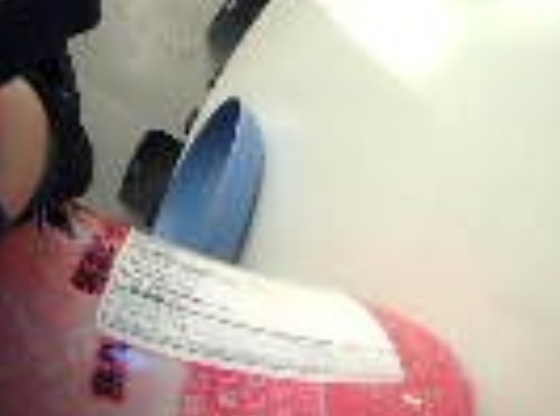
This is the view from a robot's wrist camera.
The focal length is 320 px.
Operator: how much behind point <553, 136> is point <435, 250>
[metres]
Robot: 0.026
Operator: Let me know the depth of point <469, 325>. [metres]
Robot: 0.069
Operator: Which sits in front relative to the camera, point <553, 94> or point <389, 56>?
Robot: point <553, 94>
Operator: Which is closer to the camera if you compare point <372, 60> and point <528, 31>?
Robot: point <528, 31>
Operator: Can you measure point <469, 325> to point <372, 60>? [metres]
Robot: 0.146
